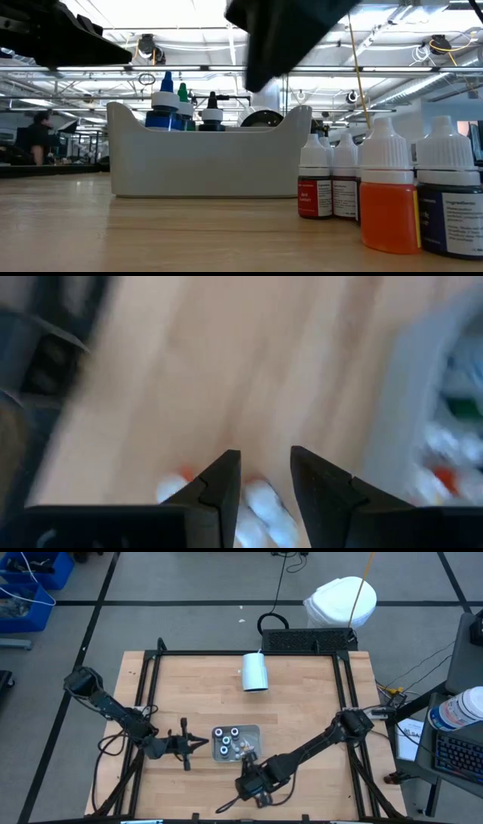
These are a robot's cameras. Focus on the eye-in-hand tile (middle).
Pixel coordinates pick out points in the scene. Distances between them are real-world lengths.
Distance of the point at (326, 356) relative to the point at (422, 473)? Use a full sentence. Taking depth into account, the point at (422, 473) and the point at (326, 356) are 0.10 meters apart.
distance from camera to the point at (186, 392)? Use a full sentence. The scene depth at the point at (186, 392) is 0.17 meters.
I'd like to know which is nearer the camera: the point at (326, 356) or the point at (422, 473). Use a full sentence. When the point at (326, 356) and the point at (422, 473) are compared by distance to the camera, the closer is the point at (422, 473).
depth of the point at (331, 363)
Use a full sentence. The distance from the camera to the point at (331, 363) is 0.18 meters.
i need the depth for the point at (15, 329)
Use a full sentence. From the lens, the point at (15, 329) is about 0.12 meters away.
